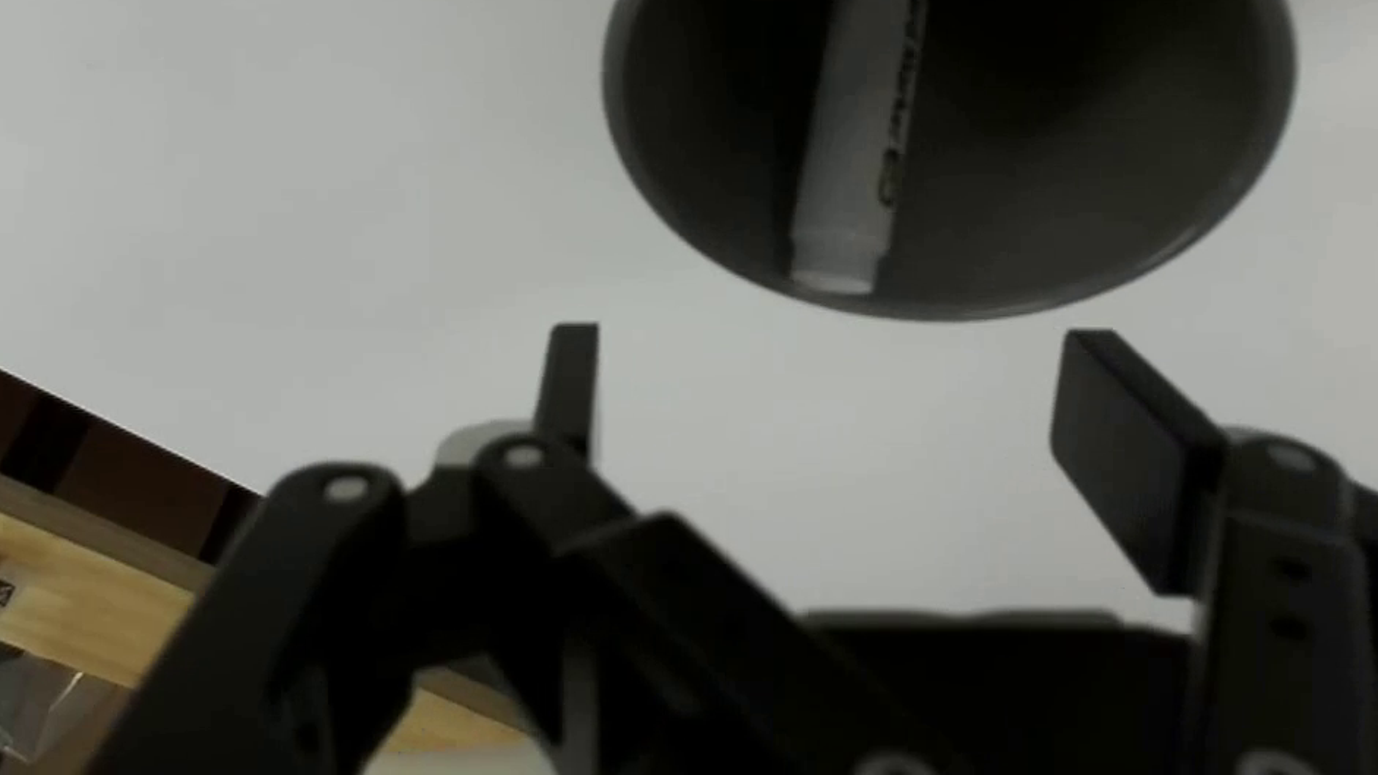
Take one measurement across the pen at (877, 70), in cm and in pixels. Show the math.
True size ≈ 1.5 cm
Opposite edges: (822, 61), (916, 77)
Size in the image = √((916 - 822)² + (77 - 61)²) = 95 px
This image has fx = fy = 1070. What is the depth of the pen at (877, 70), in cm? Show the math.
Distance from the camera = focal length · true size / size in the image = 1070 · 1.5 / 95 = 16.9 cm
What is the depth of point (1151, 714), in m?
0.09
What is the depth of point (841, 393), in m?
0.43
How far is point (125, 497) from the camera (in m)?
1.71
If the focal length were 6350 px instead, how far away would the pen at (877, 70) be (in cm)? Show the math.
Distance from the camera = focal length · true size / size in the image = 6350 · 1.5 / 95 = 100.3 cm
